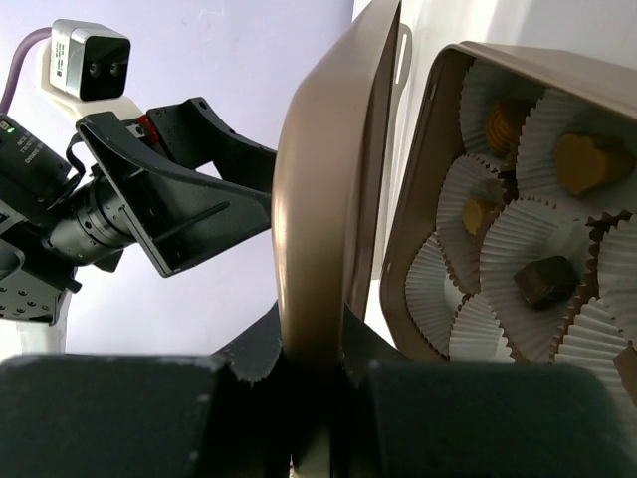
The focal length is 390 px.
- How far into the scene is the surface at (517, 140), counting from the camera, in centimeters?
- About 18.9 centimeters
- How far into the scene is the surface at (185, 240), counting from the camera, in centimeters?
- About 23.8 centimeters
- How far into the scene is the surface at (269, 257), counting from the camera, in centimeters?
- About 83.6 centimeters
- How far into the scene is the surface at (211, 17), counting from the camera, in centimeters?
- About 56.7 centimeters
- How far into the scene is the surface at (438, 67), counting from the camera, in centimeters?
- About 20.6 centimeters
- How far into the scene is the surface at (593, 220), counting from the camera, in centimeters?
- About 14.3 centimeters
